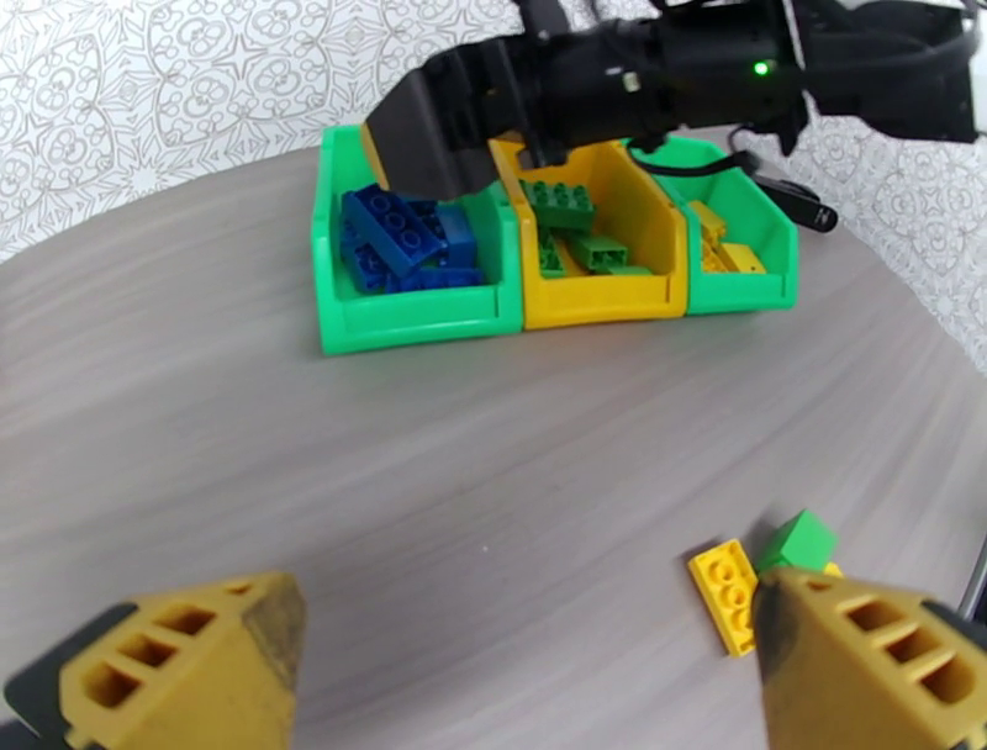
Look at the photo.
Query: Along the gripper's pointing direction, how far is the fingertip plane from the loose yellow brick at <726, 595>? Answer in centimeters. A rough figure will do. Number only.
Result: 10
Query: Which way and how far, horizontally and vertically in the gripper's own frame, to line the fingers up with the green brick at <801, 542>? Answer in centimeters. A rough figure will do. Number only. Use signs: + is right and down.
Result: +16, +12
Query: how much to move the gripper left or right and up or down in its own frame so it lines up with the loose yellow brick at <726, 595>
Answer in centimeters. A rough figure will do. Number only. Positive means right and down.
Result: +11, +14
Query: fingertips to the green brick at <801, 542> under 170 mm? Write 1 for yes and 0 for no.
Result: 0
